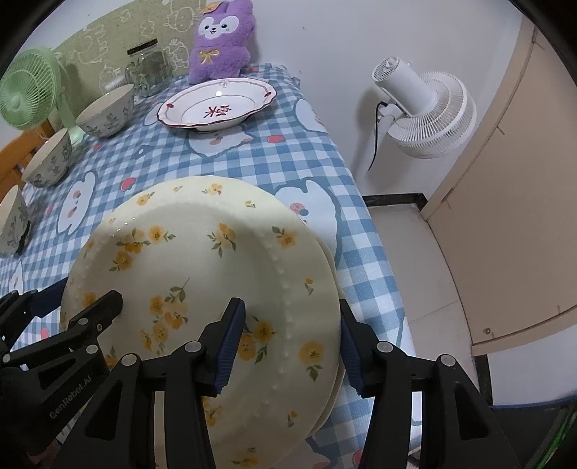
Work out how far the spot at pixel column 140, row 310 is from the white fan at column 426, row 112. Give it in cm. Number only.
63.2
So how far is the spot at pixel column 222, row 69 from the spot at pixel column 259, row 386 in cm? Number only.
49.4
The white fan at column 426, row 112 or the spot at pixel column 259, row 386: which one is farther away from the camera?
white fan at column 426, row 112
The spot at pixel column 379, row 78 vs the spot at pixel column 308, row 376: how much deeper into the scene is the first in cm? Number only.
28.0
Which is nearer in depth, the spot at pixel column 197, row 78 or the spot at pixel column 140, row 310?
spot at pixel column 140, row 310
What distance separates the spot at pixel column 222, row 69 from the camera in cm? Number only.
32.1
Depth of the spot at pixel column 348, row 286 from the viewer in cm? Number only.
16.8
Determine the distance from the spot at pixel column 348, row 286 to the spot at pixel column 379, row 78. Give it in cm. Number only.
49.0
